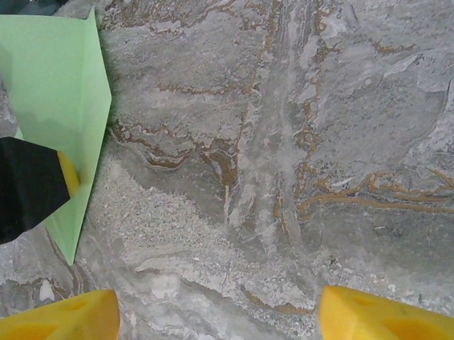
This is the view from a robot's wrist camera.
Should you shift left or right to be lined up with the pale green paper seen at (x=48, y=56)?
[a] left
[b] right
[a] left
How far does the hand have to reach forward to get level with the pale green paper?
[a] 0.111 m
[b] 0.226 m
[b] 0.226 m
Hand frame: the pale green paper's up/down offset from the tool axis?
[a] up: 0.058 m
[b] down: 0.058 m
[a] up: 0.058 m
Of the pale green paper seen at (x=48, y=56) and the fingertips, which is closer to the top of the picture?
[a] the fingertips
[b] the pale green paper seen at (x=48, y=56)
[b] the pale green paper seen at (x=48, y=56)
